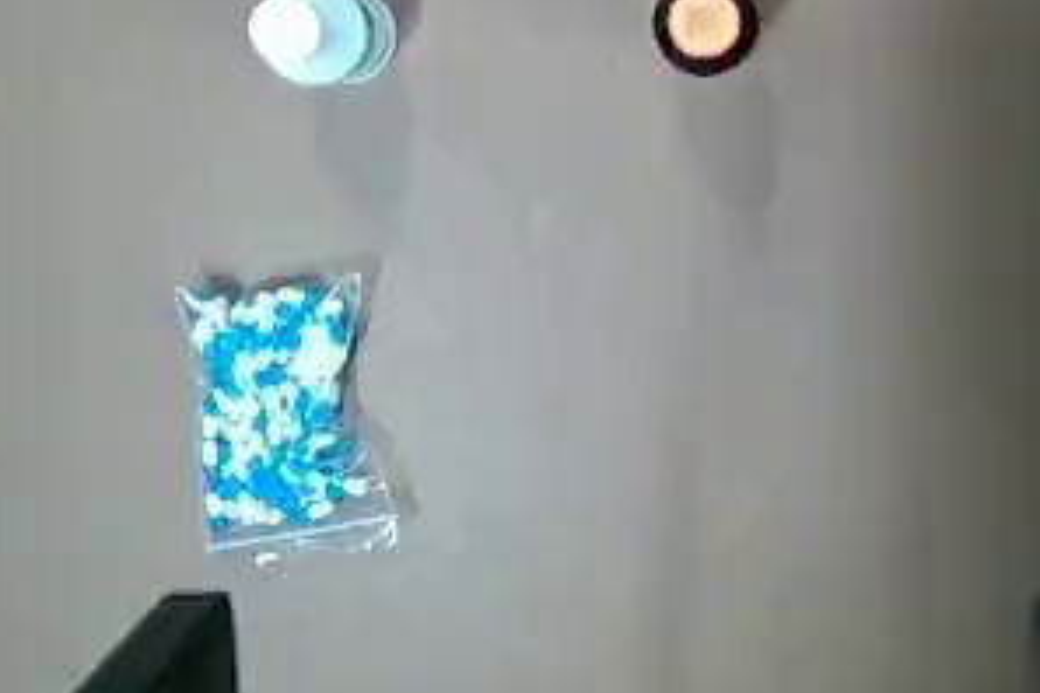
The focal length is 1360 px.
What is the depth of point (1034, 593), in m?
0.667
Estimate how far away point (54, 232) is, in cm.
65.6
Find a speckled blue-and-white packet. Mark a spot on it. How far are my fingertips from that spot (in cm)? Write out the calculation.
Where the fingertips would meet: at (641, 621), depth ≈ 15.6 cm
Speckled blue-and-white packet: at (292, 474), depth ≈ 65.6 cm
Forward = object depth − fingertip depth = 65.6 − 15.6 = 50.0 cm
Right of the fingertips ≈ -19.5 cm
Down from the fingertips ≈ 9.2 cm
Straight-line distance = √(forward² + right² + down²) = √(50.0² + (-19.5)² + 9.2²) = 54.5 cm
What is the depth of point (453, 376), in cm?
66.0
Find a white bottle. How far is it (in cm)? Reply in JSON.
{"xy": [323, 29], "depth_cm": 55.7}
